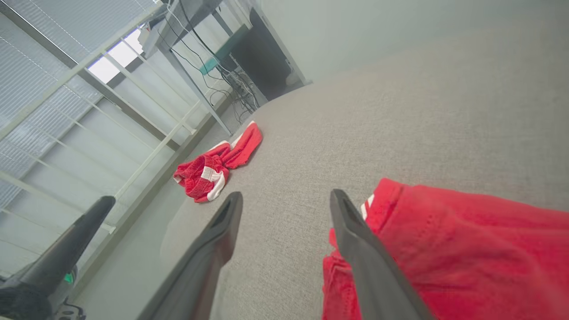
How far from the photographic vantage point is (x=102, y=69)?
201.0 cm

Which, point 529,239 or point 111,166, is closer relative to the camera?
point 529,239

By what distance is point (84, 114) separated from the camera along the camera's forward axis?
2027 mm

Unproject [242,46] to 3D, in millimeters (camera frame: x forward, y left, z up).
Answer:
(1489, 287, 905)

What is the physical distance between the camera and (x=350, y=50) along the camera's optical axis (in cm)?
69.8

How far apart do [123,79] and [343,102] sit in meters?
2.617

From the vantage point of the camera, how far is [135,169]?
2.389m

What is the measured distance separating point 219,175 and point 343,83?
27.8 cm

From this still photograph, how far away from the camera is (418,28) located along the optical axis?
0.551m

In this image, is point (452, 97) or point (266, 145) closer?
point (452, 97)

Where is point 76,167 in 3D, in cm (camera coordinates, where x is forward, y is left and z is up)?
(204.6, 198.5, 10.4)

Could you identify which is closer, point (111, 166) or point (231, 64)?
point (231, 64)

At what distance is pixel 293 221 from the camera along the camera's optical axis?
245 mm

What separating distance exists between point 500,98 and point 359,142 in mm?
123

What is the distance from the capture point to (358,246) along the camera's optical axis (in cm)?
7.4

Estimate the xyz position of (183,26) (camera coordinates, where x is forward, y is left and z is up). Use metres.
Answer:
(1.057, 0.492, 0.750)

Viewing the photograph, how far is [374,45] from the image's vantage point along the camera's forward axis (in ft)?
2.123

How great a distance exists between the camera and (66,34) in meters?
1.733

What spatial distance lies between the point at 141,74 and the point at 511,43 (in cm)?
279.3

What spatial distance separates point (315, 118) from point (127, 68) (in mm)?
2598

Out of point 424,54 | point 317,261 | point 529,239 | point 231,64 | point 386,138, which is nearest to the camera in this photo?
point 529,239

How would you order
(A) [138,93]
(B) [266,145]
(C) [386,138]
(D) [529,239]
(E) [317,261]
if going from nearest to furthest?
(D) [529,239] < (E) [317,261] < (C) [386,138] < (B) [266,145] < (A) [138,93]

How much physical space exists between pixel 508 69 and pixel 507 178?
12.4 cm
